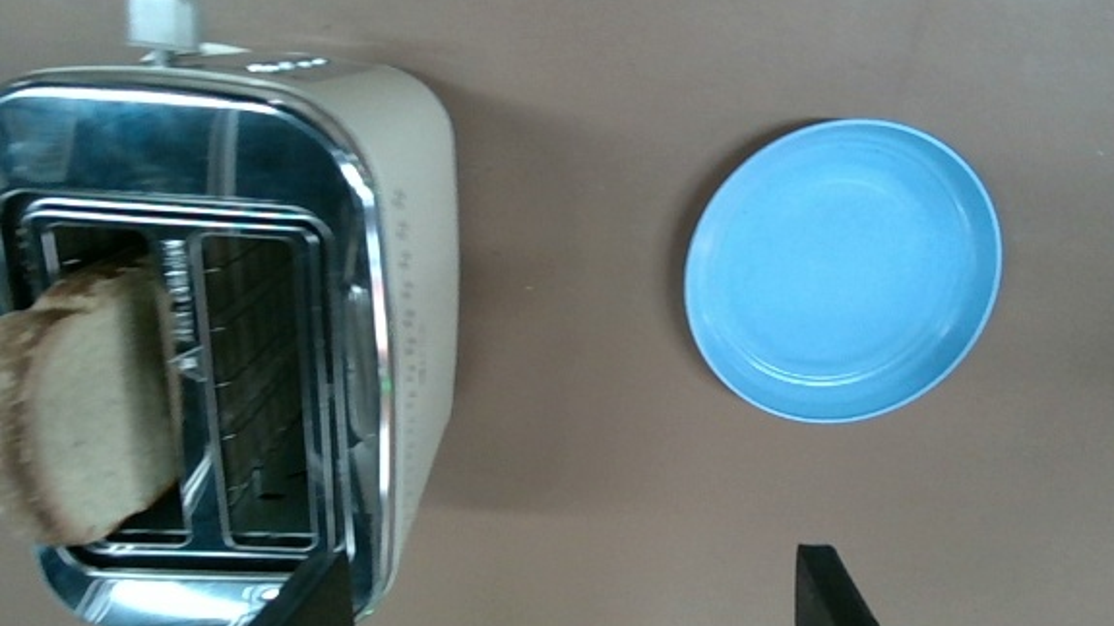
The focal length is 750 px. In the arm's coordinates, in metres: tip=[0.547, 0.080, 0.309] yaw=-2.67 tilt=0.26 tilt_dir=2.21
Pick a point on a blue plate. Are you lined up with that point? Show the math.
Blue plate: pixel (841, 272)
Going straight down, the gripper lands at: (585, 209)
Error right in the image: about 0.163 m
Error up in the image: about -0.044 m
Image right, in the arm's axes = (cos(yaw), sin(yaw)) = (cos(-2.67), sin(-2.67)) = (-0.891, -0.454)
Image up, in the arm's axes = (-sin(yaw), cos(yaw)) = (0.454, -0.891)
Move = error right * image right + error up * image up = 0.163 * (-0.891, -0.454) + (-0.044) * (0.454, -0.891) = (-0.165, -0.035) m
Goal = tip + move = (0.547, 0.080) + (-0.165, -0.035) = (0.382, 0.045) m
Distance to move = sqrt((-0.165)^2 + (-0.035)^2) = 0.169 m
Lined up (within 0.02 m)? 0.169 >= 0.02, so no
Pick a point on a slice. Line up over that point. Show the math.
Slice: pixel (88, 394)
Going straight down, the gripper lands at: (585, 209)
Error right in the image: about -0.181 m
Error up in the image: about -0.014 m
Image right, in the arm's axes = (cos(yaw), sin(yaw)) = (cos(-2.67), sin(-2.67)) = (-0.891, -0.454)
Image up, in the arm's axes = (-sin(yaw), cos(yaw)) = (0.454, -0.891)
Move = error right * image right + error up * image up = -0.181 * (-0.891, -0.454) + (-0.014) * (0.454, -0.891) = (0.155, 0.095) m
Goal = tip + move = (0.547, 0.080) + (0.155, 0.095) = (0.702, 0.175) m
Distance to move = sqrt(0.155^2 + 0.095^2) = 0.182 m
Lined up before moving (within 0.02 m)? 0.182 >= 0.02, so no
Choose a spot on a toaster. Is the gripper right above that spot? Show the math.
Toaster: pixel (281, 185)
Going straight down, the gripper lands at: (585, 209)
Error right in the image: about -0.106 m
Error up in the image: about 0.058 m
Image right, in the arm's axes = (cos(yaw), sin(yaw)) = (cos(-2.67), sin(-2.67)) = (-0.891, -0.454)
Image up, in the arm's axes = (-sin(yaw), cos(yaw)) = (0.454, -0.891)
Move = error right * image right + error up * image up = -0.106 * (-0.891, -0.454) + 0.058 * (0.454, -0.891) = (0.121, -0.004) m
Goal = tip + move = (0.547, 0.080) + (0.121, -0.004) = (0.668, 0.076) m
Distance to move = sqrt(0.121^2 + (-0.004)^2) = 0.121 m
Lined up (within 0.02 m)? 0.121 >= 0.02, so no
